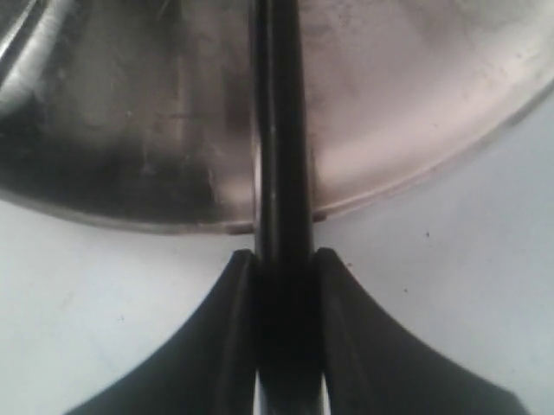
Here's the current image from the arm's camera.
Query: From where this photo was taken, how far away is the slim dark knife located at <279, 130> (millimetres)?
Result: 117 mm
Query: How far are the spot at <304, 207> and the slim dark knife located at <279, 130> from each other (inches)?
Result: 0.9 in
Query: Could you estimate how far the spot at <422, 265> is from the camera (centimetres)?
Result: 13.8 cm
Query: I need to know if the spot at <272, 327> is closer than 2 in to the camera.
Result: No
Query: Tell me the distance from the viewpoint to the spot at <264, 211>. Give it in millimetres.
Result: 115 mm
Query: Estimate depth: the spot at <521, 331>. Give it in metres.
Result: 0.141 m
